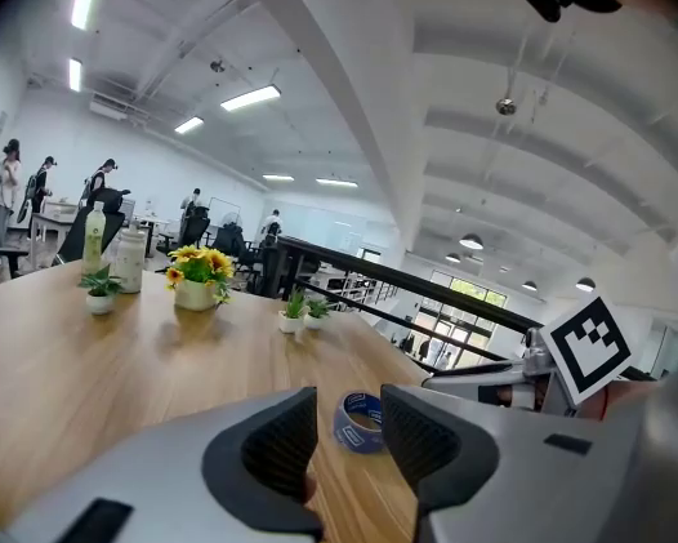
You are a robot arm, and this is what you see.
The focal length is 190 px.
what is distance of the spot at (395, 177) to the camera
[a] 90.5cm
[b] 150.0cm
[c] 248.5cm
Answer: [c] 248.5cm
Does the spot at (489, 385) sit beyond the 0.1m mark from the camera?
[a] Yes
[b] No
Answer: [a] Yes
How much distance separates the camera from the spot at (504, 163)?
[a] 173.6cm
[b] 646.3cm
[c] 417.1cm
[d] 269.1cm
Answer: [d] 269.1cm
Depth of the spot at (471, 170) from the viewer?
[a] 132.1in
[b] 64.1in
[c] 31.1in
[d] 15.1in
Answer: [a] 132.1in
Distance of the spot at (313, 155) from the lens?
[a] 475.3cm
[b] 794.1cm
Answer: [a] 475.3cm
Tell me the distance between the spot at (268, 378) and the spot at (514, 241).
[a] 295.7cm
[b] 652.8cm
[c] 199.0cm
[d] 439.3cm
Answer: [b] 652.8cm
